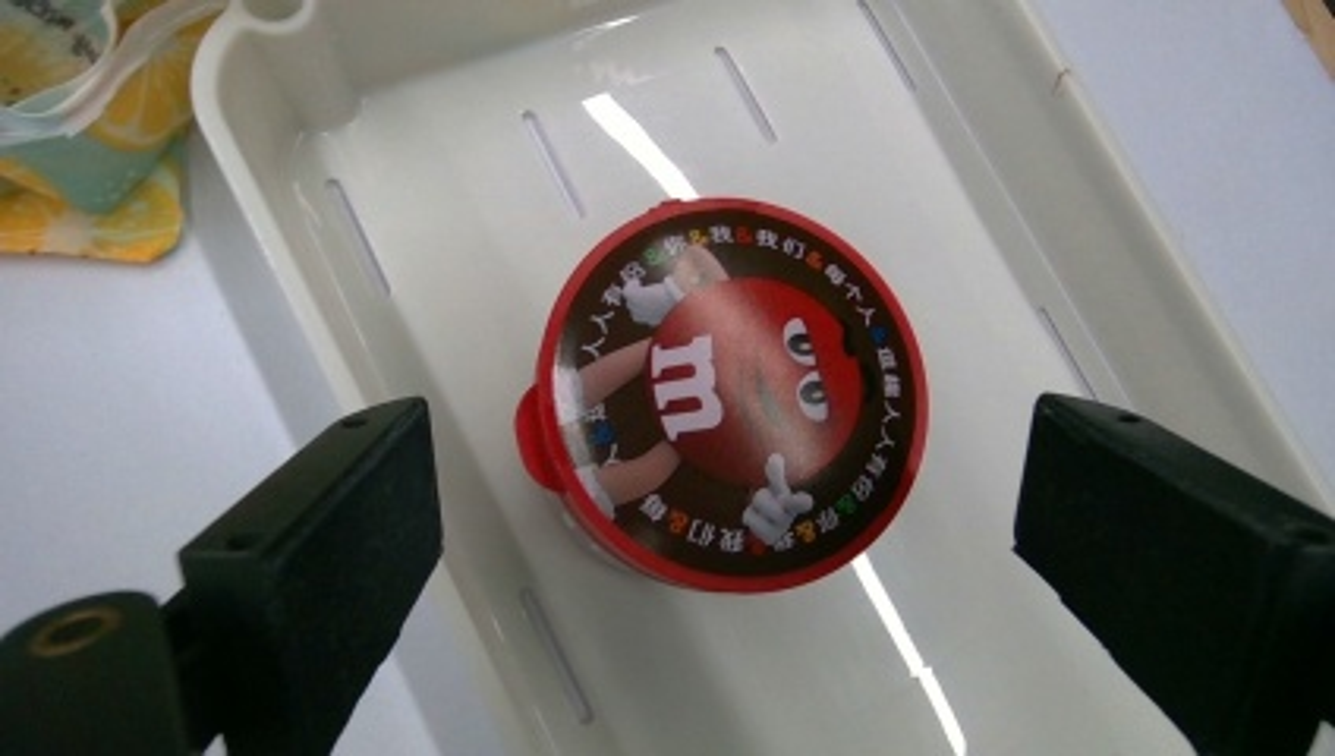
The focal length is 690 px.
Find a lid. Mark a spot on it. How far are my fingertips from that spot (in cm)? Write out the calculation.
Where the fingertips would meet: pixel (720, 430), depth: about 11.2 cm
Lid: pixel (719, 423), depth: about 10.3 cm
Ahead = object depth - fingertip depth = 10.3 - 11.2 = -0.9 cm
Right of the fingertips: about -0.1 cm
Down from the fingertips: about -0.2 cm
Straight-line distance = sqrt(ahead^2 + right^2 + down^2) = sqrt((-0.9)^2 + (-0.1)^2 + (-0.2)^2) = 0.9 cm
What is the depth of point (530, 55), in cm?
19.6
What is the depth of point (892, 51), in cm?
22.2
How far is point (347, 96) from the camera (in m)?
0.18
